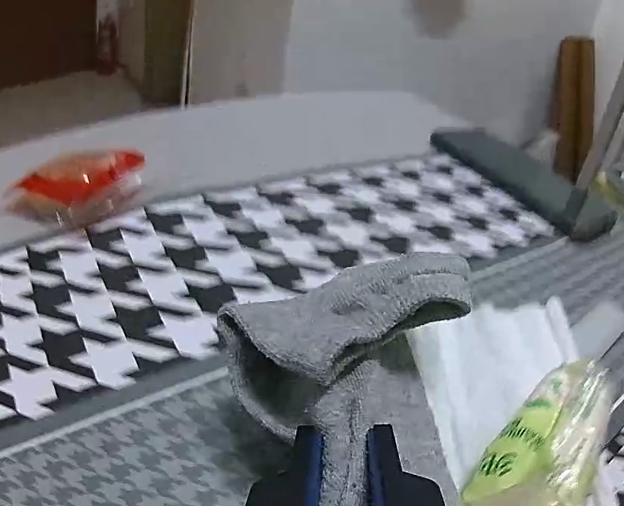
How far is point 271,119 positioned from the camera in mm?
401

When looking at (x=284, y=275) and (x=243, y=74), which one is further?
(x=243, y=74)

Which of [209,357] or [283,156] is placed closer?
[209,357]

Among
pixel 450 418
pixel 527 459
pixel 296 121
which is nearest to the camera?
pixel 527 459

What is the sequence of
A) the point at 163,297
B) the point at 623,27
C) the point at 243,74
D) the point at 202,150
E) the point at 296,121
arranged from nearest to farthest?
1. the point at 163,297
2. the point at 202,150
3. the point at 296,121
4. the point at 243,74
5. the point at 623,27

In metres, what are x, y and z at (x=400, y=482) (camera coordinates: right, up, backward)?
(0.018, -0.047, -0.088)

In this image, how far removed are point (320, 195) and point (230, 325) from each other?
0.173m

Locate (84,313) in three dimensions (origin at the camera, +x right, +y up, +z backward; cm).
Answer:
(-10.3, -2.4, -19.4)

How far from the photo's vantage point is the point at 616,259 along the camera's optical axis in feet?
0.963

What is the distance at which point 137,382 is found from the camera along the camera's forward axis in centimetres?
16.8

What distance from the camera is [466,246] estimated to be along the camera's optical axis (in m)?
0.274

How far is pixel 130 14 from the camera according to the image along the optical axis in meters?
2.639

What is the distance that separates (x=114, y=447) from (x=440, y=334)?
13.1 centimetres

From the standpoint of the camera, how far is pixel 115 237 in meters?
0.241

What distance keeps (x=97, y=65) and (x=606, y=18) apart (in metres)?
3.276

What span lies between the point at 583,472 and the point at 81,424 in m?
0.170

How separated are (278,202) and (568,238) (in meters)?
0.205

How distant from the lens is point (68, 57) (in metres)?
3.023

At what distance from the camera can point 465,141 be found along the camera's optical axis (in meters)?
0.391

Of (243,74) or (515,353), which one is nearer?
(515,353)

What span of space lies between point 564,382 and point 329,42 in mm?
1297

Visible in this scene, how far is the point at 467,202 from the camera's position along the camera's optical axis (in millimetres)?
321

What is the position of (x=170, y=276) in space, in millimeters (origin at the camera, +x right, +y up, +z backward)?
(-68, -10, -220)
